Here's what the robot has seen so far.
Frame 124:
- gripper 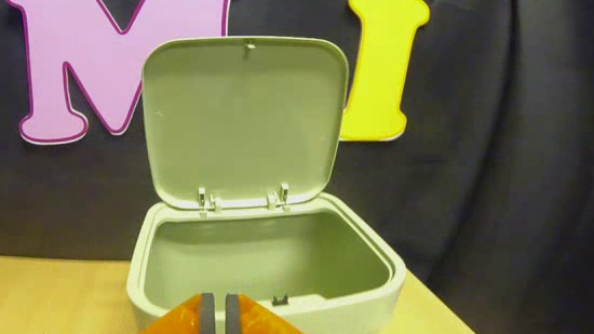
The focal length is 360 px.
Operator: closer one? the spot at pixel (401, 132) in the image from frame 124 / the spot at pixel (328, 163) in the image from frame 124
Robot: The spot at pixel (328, 163) in the image from frame 124
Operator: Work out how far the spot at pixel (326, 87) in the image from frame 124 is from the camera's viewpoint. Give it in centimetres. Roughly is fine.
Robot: 34 cm
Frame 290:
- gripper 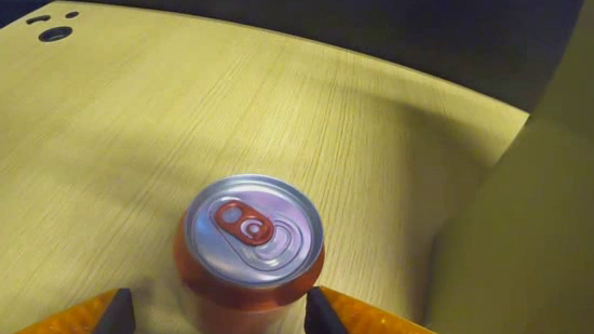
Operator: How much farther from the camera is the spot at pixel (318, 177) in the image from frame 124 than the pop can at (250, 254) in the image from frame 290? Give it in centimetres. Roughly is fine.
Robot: 26 cm
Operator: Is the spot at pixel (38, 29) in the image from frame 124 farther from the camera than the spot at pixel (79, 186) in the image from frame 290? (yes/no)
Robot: Yes
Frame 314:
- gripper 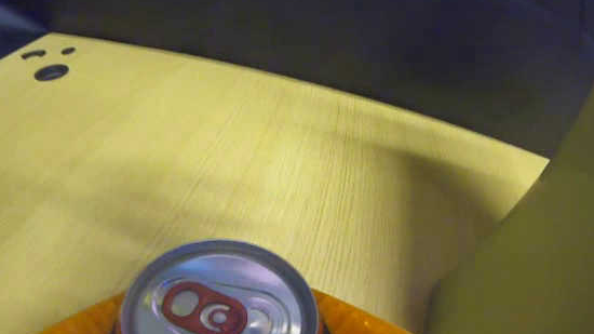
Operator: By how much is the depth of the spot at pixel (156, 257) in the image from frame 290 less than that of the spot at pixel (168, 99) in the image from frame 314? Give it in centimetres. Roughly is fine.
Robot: 19 cm
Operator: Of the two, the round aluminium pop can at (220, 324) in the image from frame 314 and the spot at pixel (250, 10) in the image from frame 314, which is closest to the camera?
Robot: The round aluminium pop can at (220, 324) in the image from frame 314
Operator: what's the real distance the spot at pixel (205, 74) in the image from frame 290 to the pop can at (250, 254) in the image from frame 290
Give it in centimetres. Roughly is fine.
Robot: 31 cm
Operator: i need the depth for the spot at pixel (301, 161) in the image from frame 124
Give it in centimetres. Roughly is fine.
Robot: 37 cm
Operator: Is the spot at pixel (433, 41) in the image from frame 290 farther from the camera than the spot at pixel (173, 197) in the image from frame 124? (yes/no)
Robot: Yes
